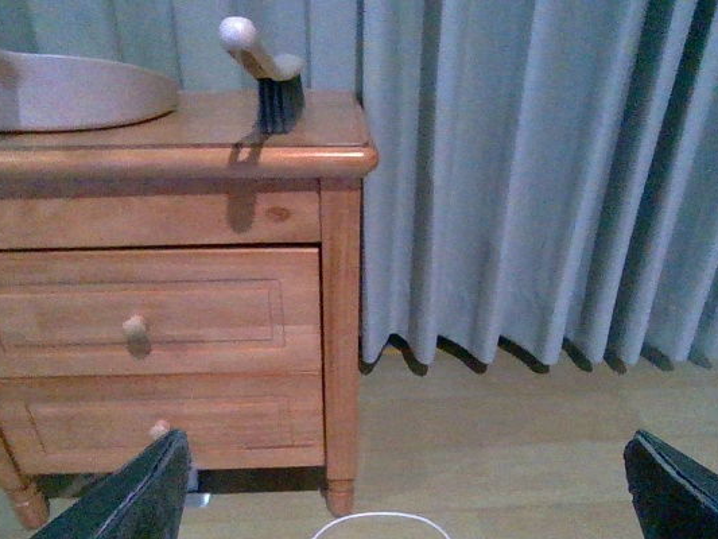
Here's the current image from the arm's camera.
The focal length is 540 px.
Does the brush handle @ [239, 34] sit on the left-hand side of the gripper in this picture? yes
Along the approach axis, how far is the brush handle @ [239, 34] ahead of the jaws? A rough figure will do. 16 in
